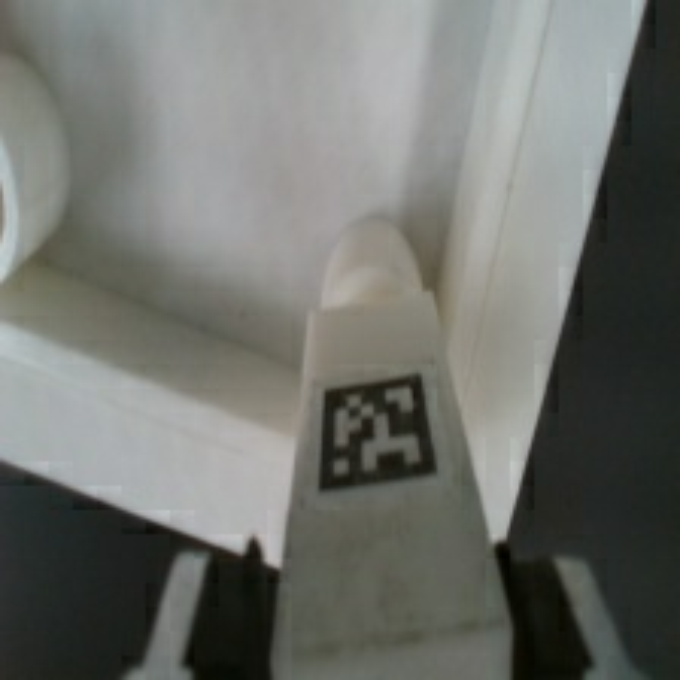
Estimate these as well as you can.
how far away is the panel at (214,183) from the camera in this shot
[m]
around 0.152 metres
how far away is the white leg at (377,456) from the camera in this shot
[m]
around 0.079 metres
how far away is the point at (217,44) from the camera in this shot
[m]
around 0.143 metres
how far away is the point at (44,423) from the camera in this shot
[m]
around 0.145 metres
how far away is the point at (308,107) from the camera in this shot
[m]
around 0.146 metres
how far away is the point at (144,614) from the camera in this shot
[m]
around 0.193 metres
